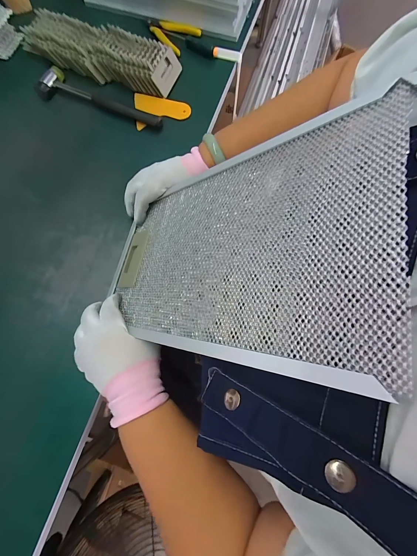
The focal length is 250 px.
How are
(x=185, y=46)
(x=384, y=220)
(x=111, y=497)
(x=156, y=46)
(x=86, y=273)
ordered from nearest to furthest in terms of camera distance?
(x=384, y=220) < (x=86, y=273) < (x=156, y=46) < (x=185, y=46) < (x=111, y=497)

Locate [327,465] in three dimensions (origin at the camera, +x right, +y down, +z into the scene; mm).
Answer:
(65, 102, 137)

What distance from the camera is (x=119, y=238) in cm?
39.4

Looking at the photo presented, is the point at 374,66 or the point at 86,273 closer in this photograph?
the point at 374,66

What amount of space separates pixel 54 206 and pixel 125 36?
331 mm

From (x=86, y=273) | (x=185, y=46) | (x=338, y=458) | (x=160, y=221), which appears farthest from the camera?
(x=185, y=46)

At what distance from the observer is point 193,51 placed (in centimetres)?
49.3

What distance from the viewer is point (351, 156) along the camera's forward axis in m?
0.194

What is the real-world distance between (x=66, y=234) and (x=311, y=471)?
0.423 m

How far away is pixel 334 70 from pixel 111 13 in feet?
1.765

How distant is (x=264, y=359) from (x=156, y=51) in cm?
55.0

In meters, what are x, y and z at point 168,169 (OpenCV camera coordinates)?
(-0.056, -0.152, 0.353)

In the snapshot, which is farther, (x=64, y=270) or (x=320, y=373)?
(x=64, y=270)

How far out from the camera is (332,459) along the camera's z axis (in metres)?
0.137

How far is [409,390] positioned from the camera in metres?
0.128

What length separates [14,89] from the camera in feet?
1.549

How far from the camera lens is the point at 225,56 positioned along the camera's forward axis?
1.630ft

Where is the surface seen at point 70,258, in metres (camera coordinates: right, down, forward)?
(-0.212, -0.030, 0.385)

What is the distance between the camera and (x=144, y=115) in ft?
1.455

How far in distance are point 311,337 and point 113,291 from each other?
0.924 ft

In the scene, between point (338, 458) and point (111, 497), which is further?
point (111, 497)

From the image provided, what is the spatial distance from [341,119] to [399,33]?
108 mm

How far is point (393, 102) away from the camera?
170 mm
